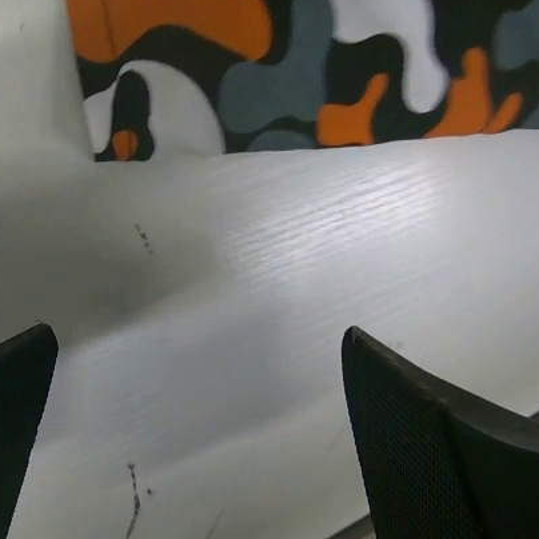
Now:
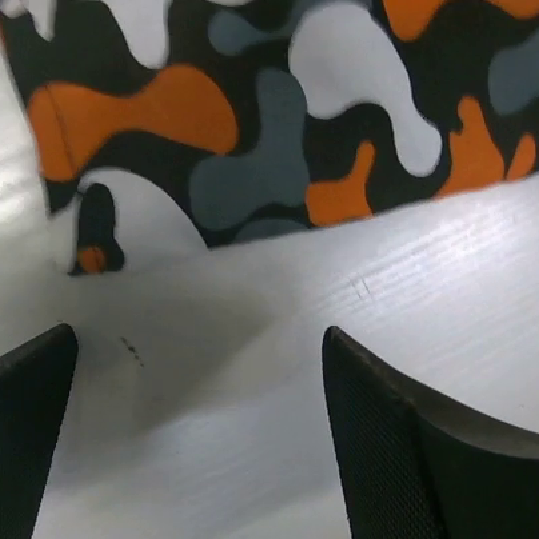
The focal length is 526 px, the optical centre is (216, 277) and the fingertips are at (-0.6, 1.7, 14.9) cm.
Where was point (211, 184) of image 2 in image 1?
[239, 88]
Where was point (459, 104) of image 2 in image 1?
[465, 53]
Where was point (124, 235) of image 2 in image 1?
[156, 126]
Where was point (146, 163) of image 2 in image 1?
[182, 59]
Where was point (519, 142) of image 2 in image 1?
[506, 98]
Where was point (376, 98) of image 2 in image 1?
[398, 32]
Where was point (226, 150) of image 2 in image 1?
[256, 57]
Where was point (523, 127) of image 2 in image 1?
[514, 85]
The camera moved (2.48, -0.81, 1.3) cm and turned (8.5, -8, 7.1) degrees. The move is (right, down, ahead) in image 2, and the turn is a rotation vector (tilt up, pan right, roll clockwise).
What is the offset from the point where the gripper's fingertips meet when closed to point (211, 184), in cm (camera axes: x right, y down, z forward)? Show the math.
In image 1: (239, 88)
Lens distortion: small
Corrected for the turn = (239, 88) rotated by (-8.5, 8, -7.1) degrees = (293, 165)
Disparity in x = 293 - 211 = 82 px
Pixels from centre = 293 - 216 = 77 px
Depth = (focal length * move right - pixels from centre * move ahead) / disparity = (526 * 2.48 - 77 * 1.3) / 82 = (1304.48 - 100.1) / 82 = 1204.38 / 82 = 14.7 cm
Right of the camera = (x - centre x) * depth / focal length = (211 - 216) * 14.7 / 526 = -0.1 cm
Down from the camera = (y - centre y) * depth / focal length = (184 - 277) * 14.7 / 526 = -2.6 cm
Offset = (right, down, depth) - fingertips = (-0.1, -2.6, 14.7) - (-0.6, 1.7, 14.9) = (0.5, -4.3, -0.2) cm
Between the fingers? no
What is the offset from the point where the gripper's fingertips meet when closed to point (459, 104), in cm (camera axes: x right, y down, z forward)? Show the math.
In image 1: (465, 53)
Lens distortion: small
Corrected for the turn = (465, 53) rotated by (-8.5, 8, -7.1) degrees = (518, 94)
Disparity in x = 518 - 459 = 59 px
Pixels from centre = 518 - 216 = 302 px
Depth = (focal length * move right - pixels from centre * move ahead) / disparity = (526 * 2.48 - 302 * 1.3) / 59 = (1304.48 - 392.6) / 59 = 911.88 / 59 = 15.5 cm
Right of the camera = (x - centre x) * depth / focal length = (459 - 216) * 15.5 / 526 = 7.2 cm
Down from the camera = (y - centre y) * depth / focal length = (104 - 277) * 15.5 / 526 = -5.1 cm
Offset = (right, down, depth) - fingertips = (7.2, -5.1, 15.5) - (-0.6, 1.7, 14.9) = (7.8, -6.8, 0.6) cm
Between the fingers? no
